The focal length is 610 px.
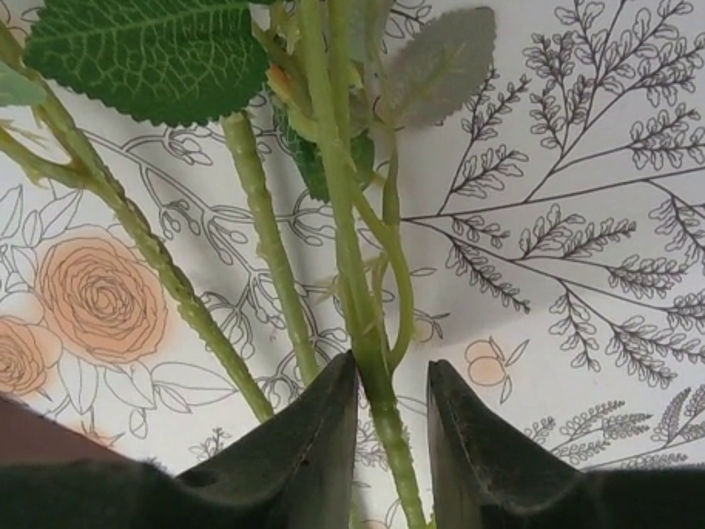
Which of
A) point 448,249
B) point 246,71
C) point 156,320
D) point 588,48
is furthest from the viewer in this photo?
point 156,320

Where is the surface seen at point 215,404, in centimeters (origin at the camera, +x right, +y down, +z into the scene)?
(-4.0, 4.1, 17.8)

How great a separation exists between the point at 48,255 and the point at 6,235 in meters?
0.013

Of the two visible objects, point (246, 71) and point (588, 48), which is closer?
point (246, 71)

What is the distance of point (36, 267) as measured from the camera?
17.5cm

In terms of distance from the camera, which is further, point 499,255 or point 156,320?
point 156,320

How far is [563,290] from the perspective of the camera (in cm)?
14.4

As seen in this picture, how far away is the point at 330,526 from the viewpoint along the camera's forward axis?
99 mm

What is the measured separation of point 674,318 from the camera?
0.461 feet

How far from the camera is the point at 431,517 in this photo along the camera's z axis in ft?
0.553

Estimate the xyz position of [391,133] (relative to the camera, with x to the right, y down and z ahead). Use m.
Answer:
(0.009, -0.030, 0.141)

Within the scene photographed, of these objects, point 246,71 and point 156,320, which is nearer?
point 246,71

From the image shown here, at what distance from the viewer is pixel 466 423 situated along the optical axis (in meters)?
0.097

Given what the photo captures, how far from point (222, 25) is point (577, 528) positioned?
94 mm

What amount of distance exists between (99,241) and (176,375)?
1.68 inches

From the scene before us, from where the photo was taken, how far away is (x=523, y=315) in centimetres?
14.8

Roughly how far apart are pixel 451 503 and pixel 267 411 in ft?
0.289

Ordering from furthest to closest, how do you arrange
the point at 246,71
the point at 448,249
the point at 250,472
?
the point at 448,249
the point at 246,71
the point at 250,472

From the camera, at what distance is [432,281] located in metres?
0.151

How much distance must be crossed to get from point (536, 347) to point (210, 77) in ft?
0.327

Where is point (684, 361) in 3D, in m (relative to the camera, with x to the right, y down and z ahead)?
(0.082, 0.024, 0.143)

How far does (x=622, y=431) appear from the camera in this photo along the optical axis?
0.500 ft
